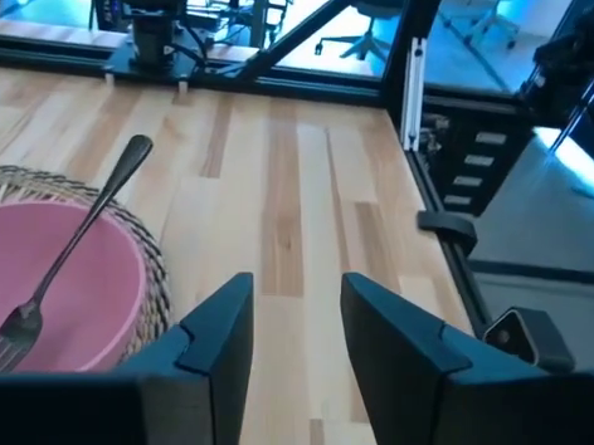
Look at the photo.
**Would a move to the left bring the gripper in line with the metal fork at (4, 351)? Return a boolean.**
true

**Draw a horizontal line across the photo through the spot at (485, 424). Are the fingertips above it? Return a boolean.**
true

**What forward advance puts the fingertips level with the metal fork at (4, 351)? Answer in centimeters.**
11.4

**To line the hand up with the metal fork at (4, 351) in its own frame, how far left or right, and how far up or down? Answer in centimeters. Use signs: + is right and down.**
(-17.4, 10.8)

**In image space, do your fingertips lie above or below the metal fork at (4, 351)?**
above

